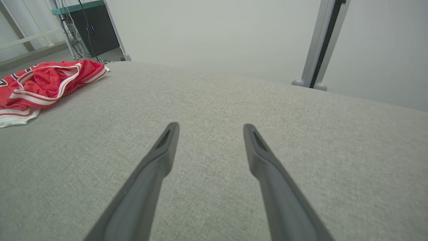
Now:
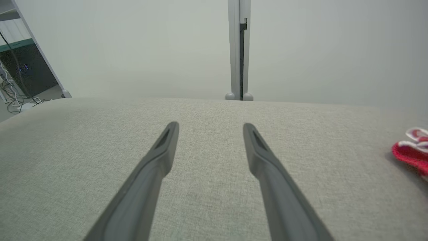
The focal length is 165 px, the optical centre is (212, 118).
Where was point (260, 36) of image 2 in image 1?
[361, 14]
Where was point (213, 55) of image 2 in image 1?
[291, 32]
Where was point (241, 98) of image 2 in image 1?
[311, 87]
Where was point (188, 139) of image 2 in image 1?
[279, 130]
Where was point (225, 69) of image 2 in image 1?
[301, 51]
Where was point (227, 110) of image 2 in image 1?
[320, 102]
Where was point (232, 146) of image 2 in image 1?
[341, 152]
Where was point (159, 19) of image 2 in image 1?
out of view
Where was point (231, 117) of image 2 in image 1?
[328, 113]
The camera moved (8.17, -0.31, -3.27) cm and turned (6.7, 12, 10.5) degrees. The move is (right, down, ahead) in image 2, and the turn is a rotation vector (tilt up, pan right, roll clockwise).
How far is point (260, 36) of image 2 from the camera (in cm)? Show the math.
In image 1: (361, 14)
Lens distortion: too large to triangulate
Depth by eye ≈ 52.3 cm
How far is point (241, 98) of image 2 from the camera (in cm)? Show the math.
In image 1: (311, 87)
Lens distortion: small
Corrected for the turn = (311, 87) rotated by (-6.7, -12, -10.5) degrees = (263, 96)
Disparity in x = 263 - 241 = 22 px
Pixels from centre = 263 - 212 = 51 px
Depth = (focal length * move right - pixels from centre * move ahead) / disparity = (165 * 8.17 - 51 * (-3.27)) / 22 = (1348.05 - (-166.77)) / 22 = 1514.82 / 22 = 68.9 cm
